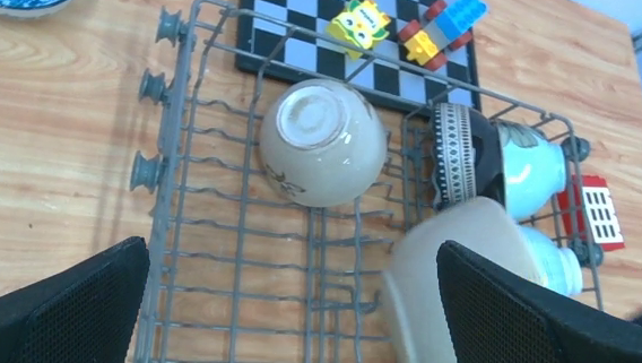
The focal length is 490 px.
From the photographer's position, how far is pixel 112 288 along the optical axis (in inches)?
4.55

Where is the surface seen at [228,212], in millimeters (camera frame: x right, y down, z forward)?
(-85, 28, 443)

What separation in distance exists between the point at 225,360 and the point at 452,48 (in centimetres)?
45.0

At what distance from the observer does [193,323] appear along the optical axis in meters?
0.40

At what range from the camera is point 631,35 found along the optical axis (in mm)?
919

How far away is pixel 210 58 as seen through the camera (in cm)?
48.3

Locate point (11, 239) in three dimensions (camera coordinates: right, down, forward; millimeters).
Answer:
(-236, 44, 355)

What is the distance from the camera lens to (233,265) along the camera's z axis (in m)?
0.43

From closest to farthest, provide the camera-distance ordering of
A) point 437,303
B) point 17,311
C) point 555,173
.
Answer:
point 17,311 < point 437,303 < point 555,173

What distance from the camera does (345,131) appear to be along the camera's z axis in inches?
15.60

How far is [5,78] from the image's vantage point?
0.39 meters

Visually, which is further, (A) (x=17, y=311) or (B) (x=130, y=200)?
(B) (x=130, y=200)

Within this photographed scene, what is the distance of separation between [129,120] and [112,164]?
4.5 cm

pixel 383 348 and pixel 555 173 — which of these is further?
pixel 555 173

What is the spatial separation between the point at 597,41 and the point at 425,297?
2.558 ft

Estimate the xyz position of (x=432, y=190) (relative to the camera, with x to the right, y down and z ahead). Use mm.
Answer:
(125, 10, 561)

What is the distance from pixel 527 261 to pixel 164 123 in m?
0.29

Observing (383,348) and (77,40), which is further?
(383,348)

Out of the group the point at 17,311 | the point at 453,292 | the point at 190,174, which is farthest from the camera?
the point at 190,174

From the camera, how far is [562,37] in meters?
0.79

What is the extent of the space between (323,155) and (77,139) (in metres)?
0.21

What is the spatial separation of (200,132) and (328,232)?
157mm

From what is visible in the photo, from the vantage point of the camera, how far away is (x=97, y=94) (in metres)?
0.42
